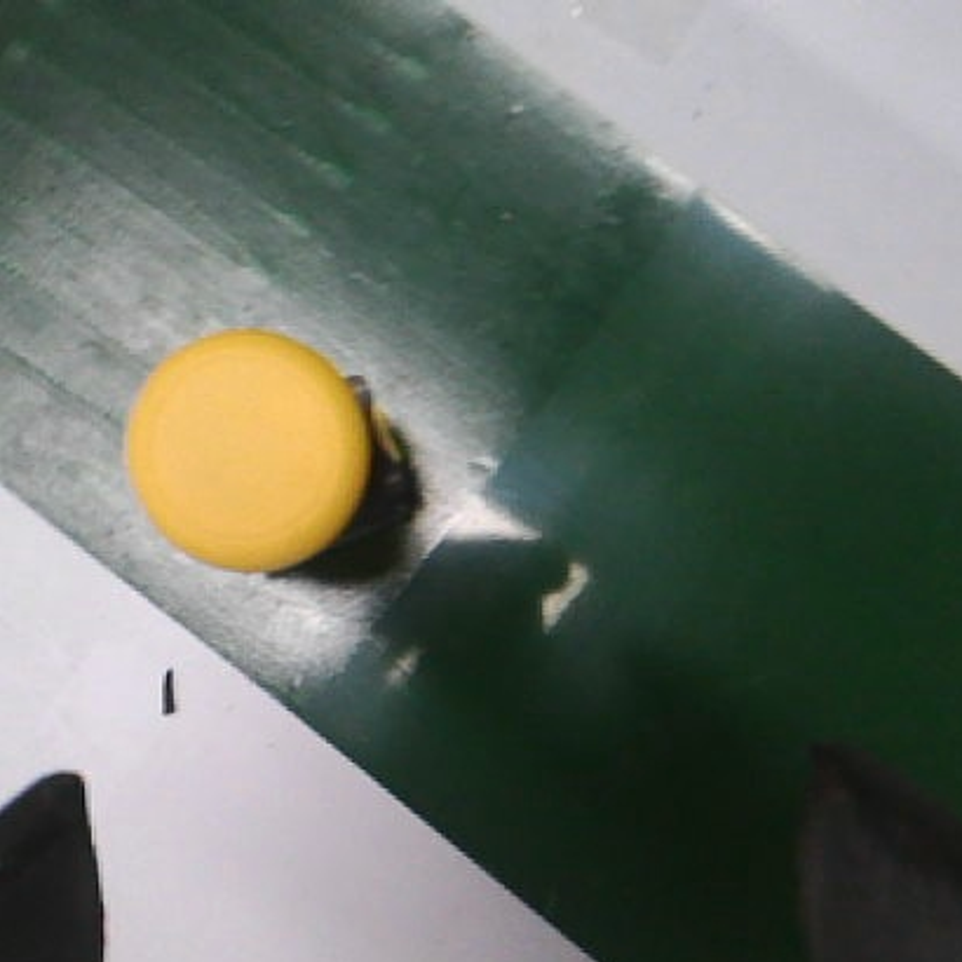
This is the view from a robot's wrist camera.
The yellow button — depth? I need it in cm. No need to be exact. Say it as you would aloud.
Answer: sixteen centimetres
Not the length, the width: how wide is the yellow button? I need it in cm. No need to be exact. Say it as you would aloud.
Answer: three centimetres
